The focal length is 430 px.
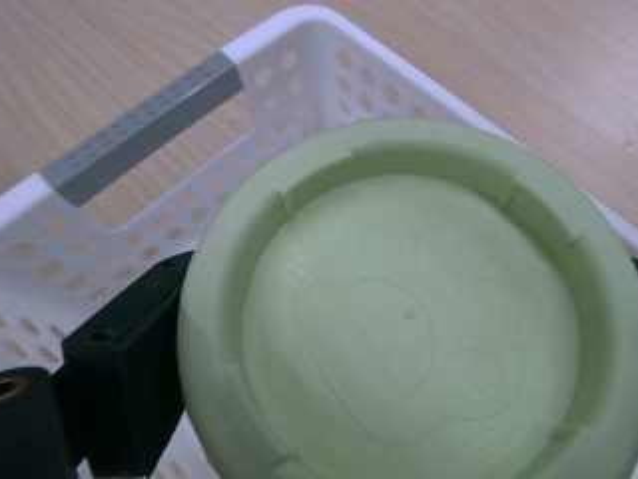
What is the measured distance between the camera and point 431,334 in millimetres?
74

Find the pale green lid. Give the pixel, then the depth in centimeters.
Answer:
(415, 320), 7.5 centimeters

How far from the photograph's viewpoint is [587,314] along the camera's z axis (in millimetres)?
71

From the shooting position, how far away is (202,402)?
0.066m

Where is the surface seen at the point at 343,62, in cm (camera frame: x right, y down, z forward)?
(1.1, -7.6, 18.7)

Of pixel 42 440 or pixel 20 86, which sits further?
pixel 20 86

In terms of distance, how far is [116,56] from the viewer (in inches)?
11.22

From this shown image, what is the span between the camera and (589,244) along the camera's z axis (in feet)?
0.235

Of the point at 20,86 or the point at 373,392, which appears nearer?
the point at 373,392

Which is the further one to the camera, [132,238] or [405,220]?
[132,238]

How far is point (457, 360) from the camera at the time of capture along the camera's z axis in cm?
7.2

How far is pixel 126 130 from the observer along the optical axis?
6.45 inches

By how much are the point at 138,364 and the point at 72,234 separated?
0.419ft

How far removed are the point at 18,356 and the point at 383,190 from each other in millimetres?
134

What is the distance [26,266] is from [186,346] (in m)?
0.131

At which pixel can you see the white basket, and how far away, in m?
[134,120], 0.165 m

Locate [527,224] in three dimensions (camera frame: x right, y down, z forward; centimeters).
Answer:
(4.0, -0.3, 7.9)

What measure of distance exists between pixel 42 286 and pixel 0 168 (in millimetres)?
120

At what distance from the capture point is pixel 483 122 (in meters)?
0.150
